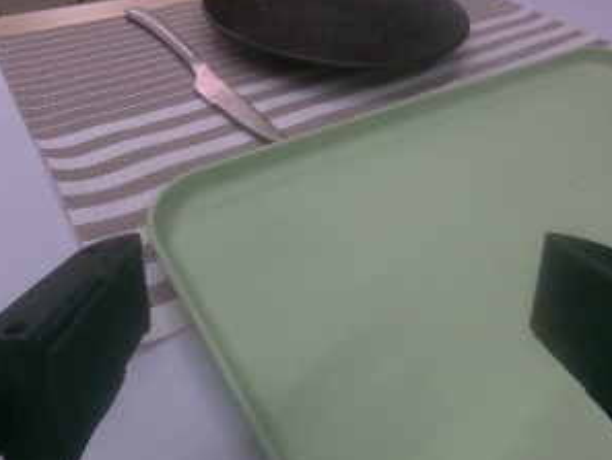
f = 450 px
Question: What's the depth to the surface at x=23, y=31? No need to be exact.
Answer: The surface at x=23, y=31 sits 33 cm from the camera.

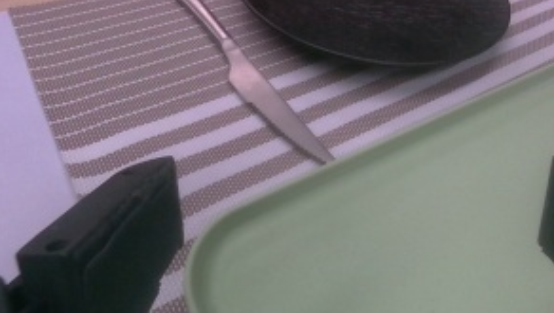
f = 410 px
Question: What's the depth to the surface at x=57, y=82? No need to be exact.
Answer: The surface at x=57, y=82 sits 26 cm from the camera.

